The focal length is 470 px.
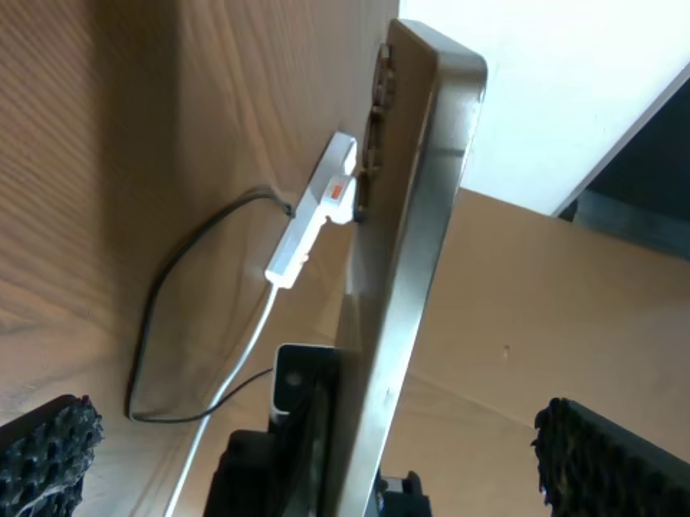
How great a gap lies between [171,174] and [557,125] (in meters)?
0.65

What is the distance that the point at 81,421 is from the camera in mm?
91

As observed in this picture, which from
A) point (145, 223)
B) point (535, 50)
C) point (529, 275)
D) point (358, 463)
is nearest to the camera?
point (358, 463)

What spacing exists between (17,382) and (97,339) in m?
0.06

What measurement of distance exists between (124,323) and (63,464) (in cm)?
25.1

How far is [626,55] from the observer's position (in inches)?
22.96

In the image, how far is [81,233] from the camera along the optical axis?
0.793ft

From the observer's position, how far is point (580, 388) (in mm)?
866

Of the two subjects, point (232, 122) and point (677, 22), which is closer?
point (232, 122)

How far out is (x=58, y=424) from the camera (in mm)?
82

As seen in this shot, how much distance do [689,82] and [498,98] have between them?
0.781ft

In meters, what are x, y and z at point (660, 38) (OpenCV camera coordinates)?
(0.357, -0.251, 0.545)

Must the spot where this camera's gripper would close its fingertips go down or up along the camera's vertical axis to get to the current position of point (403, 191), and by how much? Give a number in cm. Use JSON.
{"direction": "up", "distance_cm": 4.6}

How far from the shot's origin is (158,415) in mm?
423

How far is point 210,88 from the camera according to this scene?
301 mm

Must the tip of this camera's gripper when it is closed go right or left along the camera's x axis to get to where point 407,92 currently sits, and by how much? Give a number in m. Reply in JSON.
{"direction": "right", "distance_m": 0.018}

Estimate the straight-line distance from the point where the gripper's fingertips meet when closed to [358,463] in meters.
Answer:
0.03

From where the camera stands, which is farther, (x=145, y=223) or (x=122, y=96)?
(x=145, y=223)

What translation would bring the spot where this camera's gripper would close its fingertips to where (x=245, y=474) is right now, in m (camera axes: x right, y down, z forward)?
(-0.038, 0.061, 0.107)

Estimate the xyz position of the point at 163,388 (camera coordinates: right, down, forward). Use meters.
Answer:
(-0.163, 0.117, 0.410)

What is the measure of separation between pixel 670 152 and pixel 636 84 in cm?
22.2

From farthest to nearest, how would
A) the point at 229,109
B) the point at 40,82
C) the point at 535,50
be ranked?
the point at 535,50
the point at 229,109
the point at 40,82

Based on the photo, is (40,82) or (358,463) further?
(40,82)

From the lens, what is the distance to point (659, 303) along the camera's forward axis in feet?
2.94

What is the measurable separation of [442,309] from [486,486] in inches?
12.73

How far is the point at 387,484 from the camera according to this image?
22.5 centimetres

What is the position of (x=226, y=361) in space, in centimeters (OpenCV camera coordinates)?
(-14.0, 12.1, 54.3)
